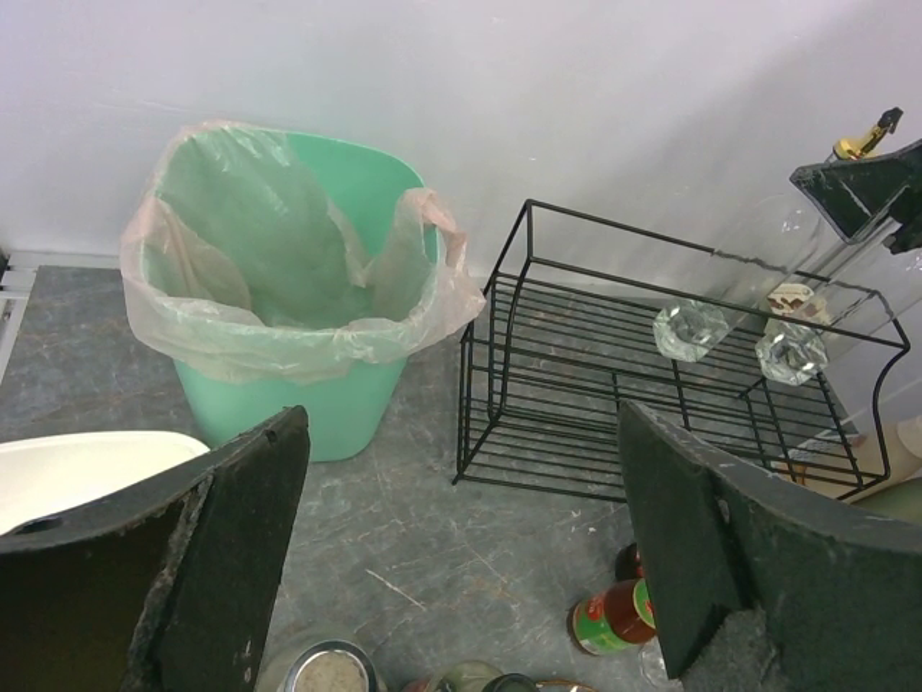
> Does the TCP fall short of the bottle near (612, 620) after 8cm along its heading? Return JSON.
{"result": false}
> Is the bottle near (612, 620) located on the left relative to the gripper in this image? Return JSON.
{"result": false}
